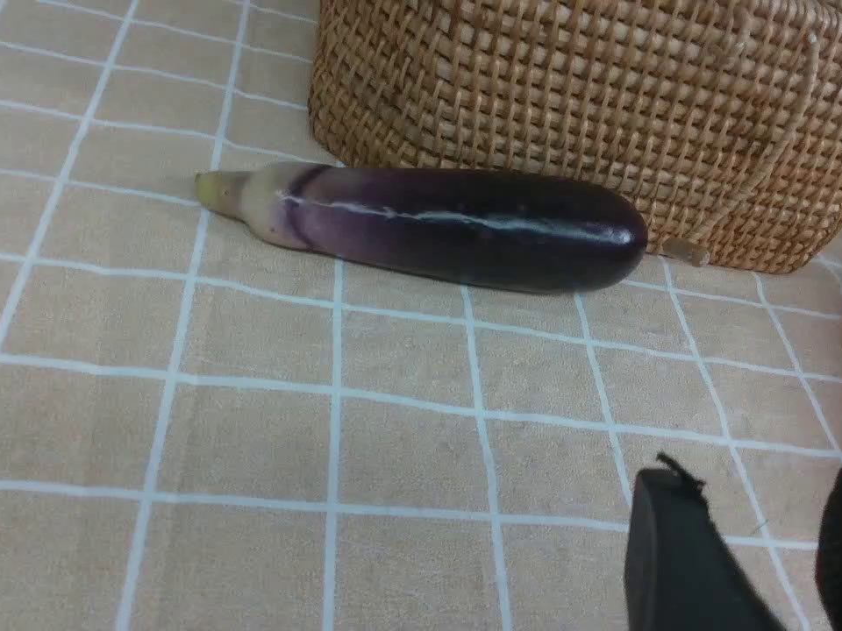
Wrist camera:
**Which side of the basket at [740, 110] would you tap to send it toward the middle of the picture, left or right?**
Right

**Should the camera swing left or right to carry the basket at [740, 110] away from the centre of the view?**
Left

